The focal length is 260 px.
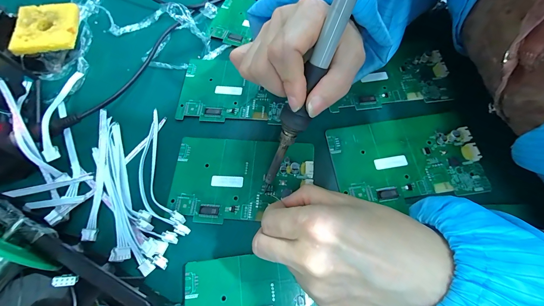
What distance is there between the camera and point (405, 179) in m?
0.236

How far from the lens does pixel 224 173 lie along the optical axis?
0.807 ft

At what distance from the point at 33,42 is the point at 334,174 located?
0.357 metres

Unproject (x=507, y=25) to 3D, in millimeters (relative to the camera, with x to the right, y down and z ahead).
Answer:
(161, -87, 176)

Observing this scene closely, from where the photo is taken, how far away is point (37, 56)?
0.292 m

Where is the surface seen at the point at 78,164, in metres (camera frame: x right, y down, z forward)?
(-0.196, 0.011, 0.261)

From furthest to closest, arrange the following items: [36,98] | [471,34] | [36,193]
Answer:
[36,98] → [36,193] → [471,34]

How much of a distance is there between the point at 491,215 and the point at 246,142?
19.2 centimetres

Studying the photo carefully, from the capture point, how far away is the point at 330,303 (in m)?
0.152

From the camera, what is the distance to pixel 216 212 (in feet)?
0.756

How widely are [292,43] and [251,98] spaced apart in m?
0.135

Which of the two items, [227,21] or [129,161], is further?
[227,21]

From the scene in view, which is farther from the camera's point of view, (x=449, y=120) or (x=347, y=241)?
(x=449, y=120)

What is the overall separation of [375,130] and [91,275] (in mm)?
268

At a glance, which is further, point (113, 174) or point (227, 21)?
point (227, 21)

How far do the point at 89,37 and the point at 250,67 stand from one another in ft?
0.956

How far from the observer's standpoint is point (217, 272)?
0.680 feet

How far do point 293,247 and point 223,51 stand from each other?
0.835 feet

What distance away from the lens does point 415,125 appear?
258mm

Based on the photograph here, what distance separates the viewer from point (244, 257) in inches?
8.29

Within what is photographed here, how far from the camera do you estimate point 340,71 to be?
169 mm

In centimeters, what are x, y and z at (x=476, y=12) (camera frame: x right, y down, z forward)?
(15.7, -10.8, 19.8)

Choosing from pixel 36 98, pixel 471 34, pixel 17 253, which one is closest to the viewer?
pixel 17 253
